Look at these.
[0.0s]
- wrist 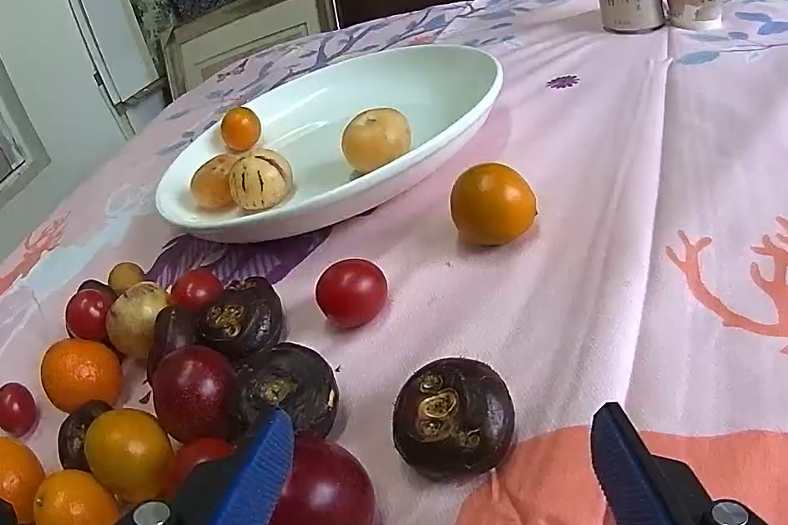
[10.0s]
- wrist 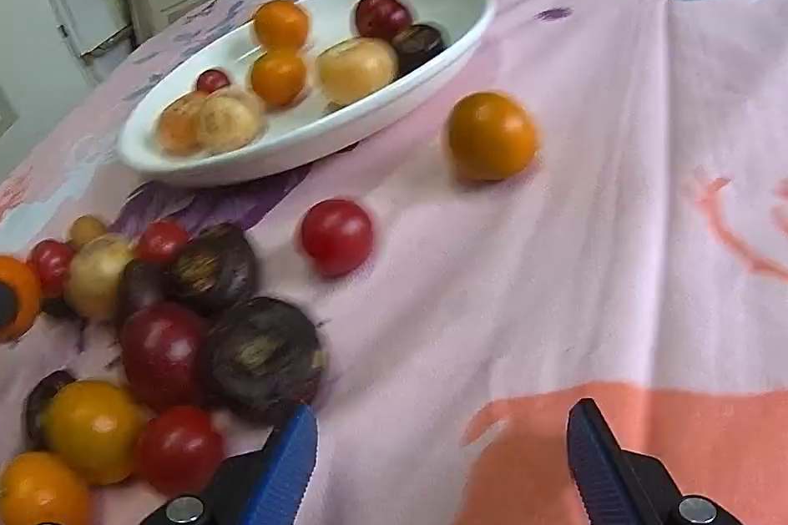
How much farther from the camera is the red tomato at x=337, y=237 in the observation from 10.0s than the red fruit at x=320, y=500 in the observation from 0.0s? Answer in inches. 2.2 inches.
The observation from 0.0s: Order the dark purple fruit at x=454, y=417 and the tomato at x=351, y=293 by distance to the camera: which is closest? The dark purple fruit.
